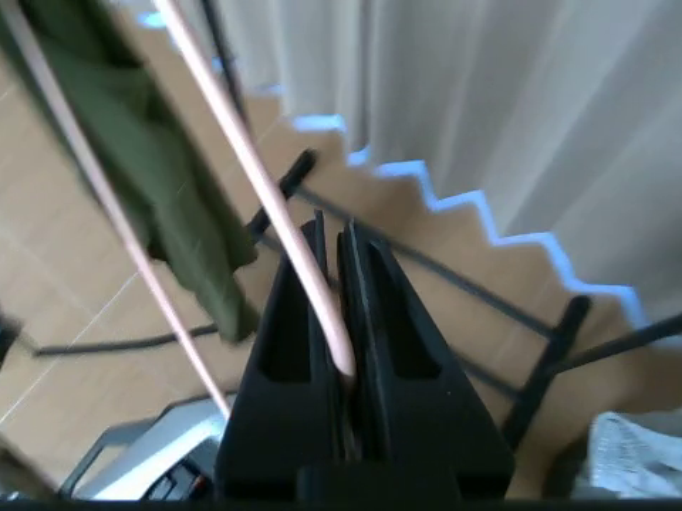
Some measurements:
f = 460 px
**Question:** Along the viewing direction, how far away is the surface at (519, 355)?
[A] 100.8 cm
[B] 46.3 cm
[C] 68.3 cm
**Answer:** [A]

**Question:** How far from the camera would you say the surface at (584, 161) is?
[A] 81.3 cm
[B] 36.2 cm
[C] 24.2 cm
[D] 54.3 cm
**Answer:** [A]

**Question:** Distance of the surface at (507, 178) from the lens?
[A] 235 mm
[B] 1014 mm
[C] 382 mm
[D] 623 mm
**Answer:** [B]

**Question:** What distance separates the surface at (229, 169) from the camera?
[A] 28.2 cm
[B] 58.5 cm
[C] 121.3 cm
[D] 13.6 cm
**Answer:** [C]

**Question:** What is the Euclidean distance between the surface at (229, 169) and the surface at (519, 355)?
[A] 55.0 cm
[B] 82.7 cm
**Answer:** [B]

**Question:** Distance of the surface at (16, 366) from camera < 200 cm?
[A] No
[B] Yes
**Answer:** [B]

